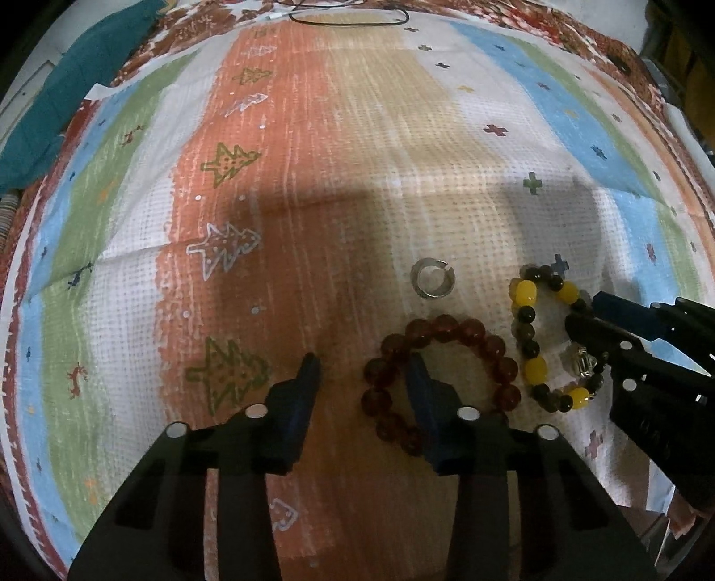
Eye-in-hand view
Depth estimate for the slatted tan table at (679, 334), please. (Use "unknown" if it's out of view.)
unknown
Point to a colourful striped cloth. (Use "unknown" if it's out of view.)
(312, 156)
